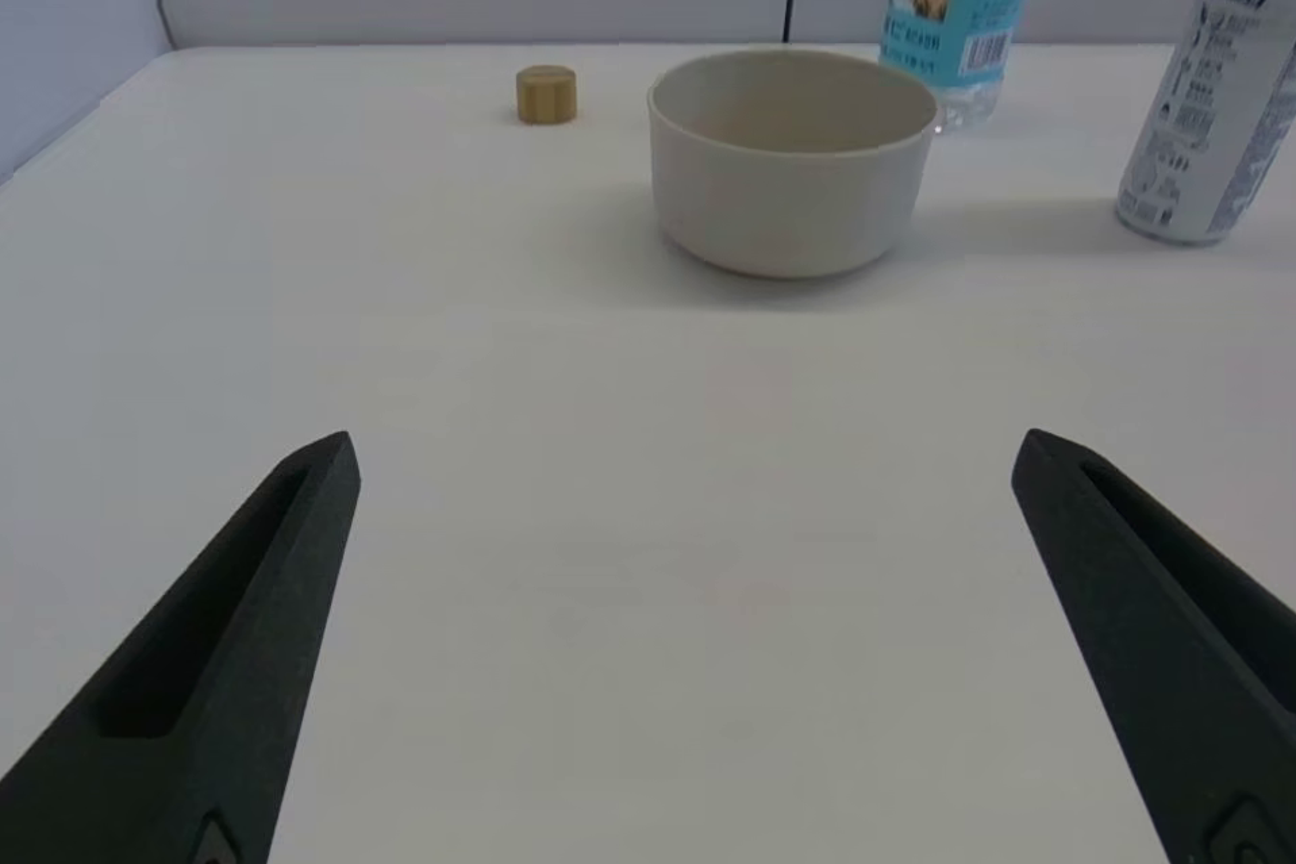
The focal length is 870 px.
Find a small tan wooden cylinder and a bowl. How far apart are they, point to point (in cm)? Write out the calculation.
Small tan wooden cylinder: pixel (543, 83), depth ≈ 45.2 cm
Bowl: pixel (789, 130), depth ≈ 39.0 cm
Difference across the image ≈ 12.5 cm
Depth difference = 45.2 - 39.0 = 6.2 cm
Distance = sqrt(difference across the image^2 + depth difference^2) = sqrt(12.5^2 + 6.2^2) = 14.0 cm
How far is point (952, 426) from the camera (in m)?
0.29
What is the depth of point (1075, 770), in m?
0.20
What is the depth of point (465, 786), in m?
0.21
